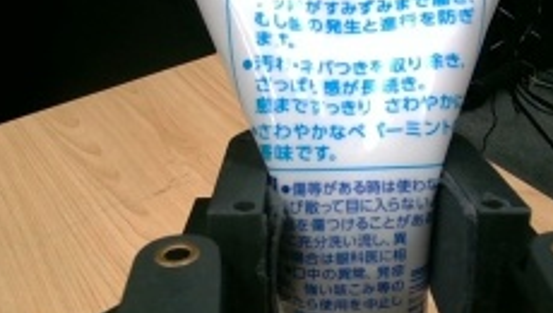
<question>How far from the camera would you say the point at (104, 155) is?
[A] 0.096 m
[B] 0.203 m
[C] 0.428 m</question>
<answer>C</answer>
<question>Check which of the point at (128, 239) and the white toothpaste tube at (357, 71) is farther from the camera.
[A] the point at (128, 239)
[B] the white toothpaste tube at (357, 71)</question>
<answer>A</answer>
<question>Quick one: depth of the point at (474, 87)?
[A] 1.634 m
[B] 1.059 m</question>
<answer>A</answer>
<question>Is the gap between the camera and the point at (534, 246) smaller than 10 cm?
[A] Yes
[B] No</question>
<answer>A</answer>
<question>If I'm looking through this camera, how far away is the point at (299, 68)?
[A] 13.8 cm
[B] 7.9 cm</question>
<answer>B</answer>
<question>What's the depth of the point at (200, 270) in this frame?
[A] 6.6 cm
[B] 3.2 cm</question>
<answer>A</answer>
